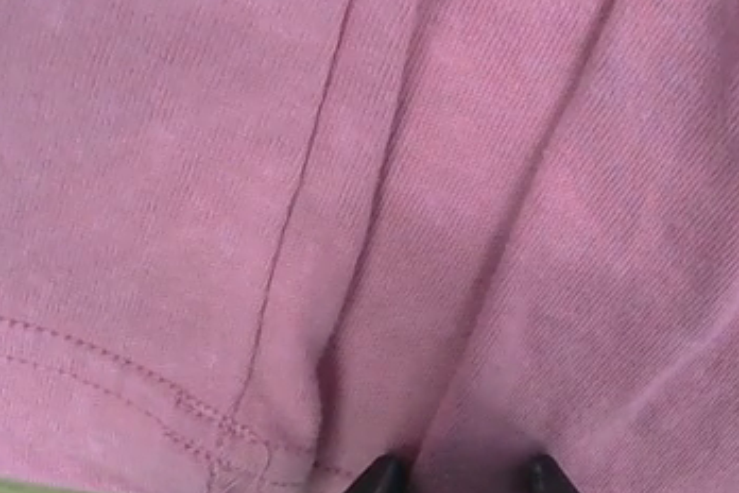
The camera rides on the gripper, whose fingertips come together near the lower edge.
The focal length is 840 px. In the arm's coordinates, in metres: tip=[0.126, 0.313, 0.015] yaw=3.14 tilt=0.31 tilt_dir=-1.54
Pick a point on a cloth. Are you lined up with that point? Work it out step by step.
Cloth: pixel (725, 181)
Going straight down, the gripper lands at: (462, 478)
Gap right in the image: about 0.039 m
Gap up in the image: about 0.055 m
Image right, in the arm's axes = (cos(yaw), sin(yaw)) = (cos(3.14), sin(3.14)) = (-1.000, 0.002)
Image up, in the arm's axes = (-sin(yaw), cos(yaw)) = (-0.002, -1.000)
Move = gap right * image right + gap up * image up = 0.039 * (-1.000, 0.002) + 0.055 * (-0.002, -1.000) = (-0.039, -0.055) m
New position = tip + move = (0.126, 0.313) + (-0.039, -0.055) = (0.087, 0.258) m
Length of the move = sqrt((-0.039)^2 + (-0.055)^2) = 0.067 m
Lined up (within 0.02 m)? 0.067 >= 0.02, so no
